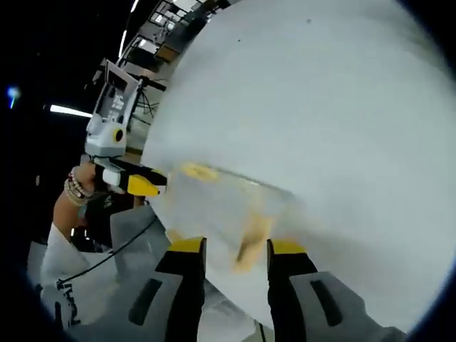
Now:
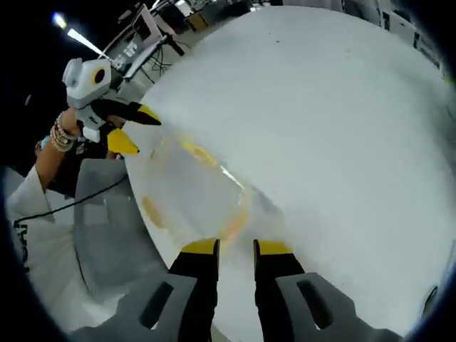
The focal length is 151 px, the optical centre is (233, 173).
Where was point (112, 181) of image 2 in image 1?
[143, 225]
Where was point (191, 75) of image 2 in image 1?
[178, 104]
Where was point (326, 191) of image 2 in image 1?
[342, 156]
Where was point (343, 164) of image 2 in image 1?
[348, 122]
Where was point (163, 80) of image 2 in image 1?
[157, 118]
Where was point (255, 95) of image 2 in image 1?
[239, 96]
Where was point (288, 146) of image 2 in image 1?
[286, 129]
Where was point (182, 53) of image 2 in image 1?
[163, 88]
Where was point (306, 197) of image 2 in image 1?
[323, 171]
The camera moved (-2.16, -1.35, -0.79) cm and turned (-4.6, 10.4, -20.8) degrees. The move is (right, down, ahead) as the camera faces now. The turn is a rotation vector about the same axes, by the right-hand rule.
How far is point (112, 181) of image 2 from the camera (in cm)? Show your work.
Match in image 1: (143, 225)
Lens distortion: too large to triangulate
Estimated depth ≈ 35.7 cm
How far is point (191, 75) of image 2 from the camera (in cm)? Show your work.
Match in image 1: (178, 104)
Lens distortion: too large to triangulate
Estimated depth ≈ 41.3 cm
